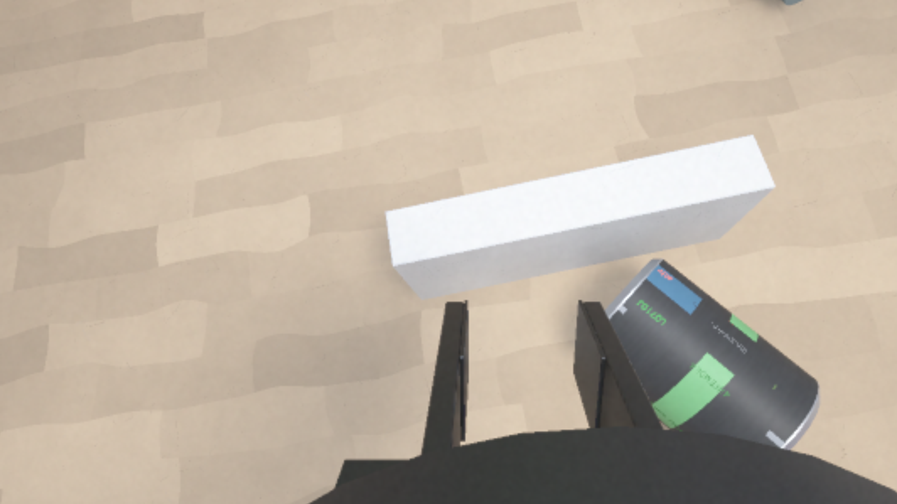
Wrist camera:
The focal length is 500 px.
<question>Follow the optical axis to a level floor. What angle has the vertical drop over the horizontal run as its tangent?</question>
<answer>About 70°</answer>
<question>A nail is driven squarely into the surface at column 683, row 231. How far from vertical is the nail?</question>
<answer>About 90°</answer>
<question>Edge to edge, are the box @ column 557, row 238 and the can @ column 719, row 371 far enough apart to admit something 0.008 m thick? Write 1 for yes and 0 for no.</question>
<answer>1</answer>
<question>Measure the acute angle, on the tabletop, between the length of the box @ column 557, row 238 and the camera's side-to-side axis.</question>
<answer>About 10°</answer>
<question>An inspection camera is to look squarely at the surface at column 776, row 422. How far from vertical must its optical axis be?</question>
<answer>About 8°</answer>
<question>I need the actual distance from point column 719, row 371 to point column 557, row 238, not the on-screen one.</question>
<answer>About 0.108 m</answer>
